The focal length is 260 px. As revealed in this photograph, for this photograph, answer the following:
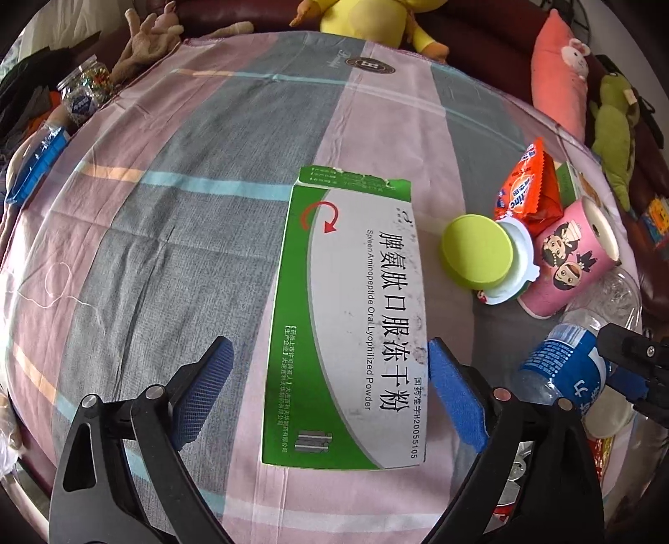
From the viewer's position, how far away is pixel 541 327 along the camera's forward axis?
164 millimetres

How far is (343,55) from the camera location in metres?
0.332

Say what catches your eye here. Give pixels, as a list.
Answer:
- pink bunny cushion (562, 70)
- yellow plush toy (368, 21)
- green stuffed animal (615, 125)

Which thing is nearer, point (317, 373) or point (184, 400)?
point (184, 400)

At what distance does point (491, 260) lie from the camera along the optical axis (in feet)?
0.474

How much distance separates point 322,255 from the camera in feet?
0.409

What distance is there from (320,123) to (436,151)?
0.124 m

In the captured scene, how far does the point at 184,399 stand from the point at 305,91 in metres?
0.328

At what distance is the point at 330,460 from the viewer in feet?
0.272

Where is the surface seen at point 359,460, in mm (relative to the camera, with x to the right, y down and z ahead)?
(13, 76, 83)

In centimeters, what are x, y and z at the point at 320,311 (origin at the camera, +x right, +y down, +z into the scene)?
(-0.3, 1.7, 11.3)

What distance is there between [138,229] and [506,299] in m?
0.284

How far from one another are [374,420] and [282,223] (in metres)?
0.139

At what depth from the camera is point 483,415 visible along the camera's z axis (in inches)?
2.41

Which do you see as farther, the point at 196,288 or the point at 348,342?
the point at 196,288

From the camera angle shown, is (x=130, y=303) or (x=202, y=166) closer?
(x=130, y=303)

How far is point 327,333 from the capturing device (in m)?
0.108

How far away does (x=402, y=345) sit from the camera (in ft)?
0.356
